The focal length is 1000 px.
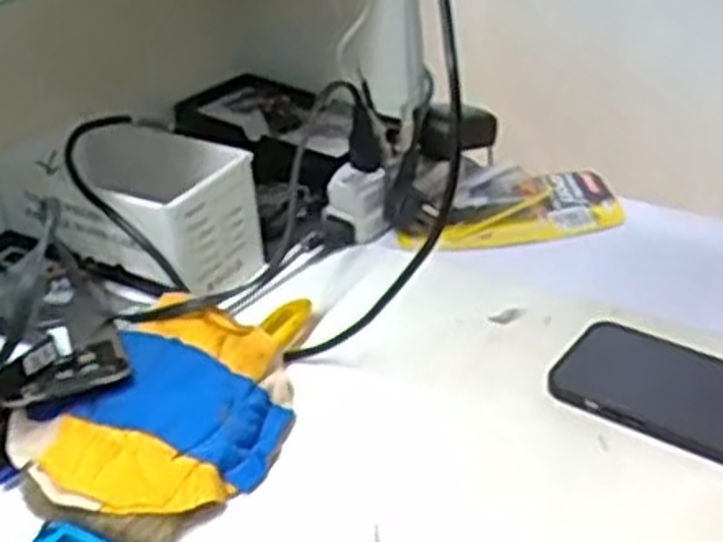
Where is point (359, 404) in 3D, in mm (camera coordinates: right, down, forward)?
(-1, 83, 625)

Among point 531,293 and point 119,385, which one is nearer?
point 119,385

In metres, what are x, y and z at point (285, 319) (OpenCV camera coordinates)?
(-0.052, 0.033, 0.685)

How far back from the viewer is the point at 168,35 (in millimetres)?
961

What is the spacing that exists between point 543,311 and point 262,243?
0.225 meters

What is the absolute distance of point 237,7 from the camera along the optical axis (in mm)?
992

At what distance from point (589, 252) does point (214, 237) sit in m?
0.289

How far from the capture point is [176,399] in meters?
0.608

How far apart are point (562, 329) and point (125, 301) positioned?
0.313 m

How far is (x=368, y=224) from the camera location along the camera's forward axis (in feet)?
2.652

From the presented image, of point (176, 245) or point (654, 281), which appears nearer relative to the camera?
point (176, 245)

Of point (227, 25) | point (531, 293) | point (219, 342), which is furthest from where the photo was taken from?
point (227, 25)

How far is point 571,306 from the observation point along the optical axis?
2.284 ft

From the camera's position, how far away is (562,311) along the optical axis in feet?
2.284

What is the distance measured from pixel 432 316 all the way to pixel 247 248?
0.163m

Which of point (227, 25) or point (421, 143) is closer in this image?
point (421, 143)

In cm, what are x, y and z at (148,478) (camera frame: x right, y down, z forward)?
(-11.7, 11.4, 55.6)

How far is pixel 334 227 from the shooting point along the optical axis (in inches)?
32.08

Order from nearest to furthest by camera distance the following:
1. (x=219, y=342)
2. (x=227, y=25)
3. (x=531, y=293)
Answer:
(x=219, y=342)
(x=531, y=293)
(x=227, y=25)

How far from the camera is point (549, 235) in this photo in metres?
0.788

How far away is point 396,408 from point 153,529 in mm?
164

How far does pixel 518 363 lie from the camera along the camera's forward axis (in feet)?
2.178

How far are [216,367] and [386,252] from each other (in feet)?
0.699
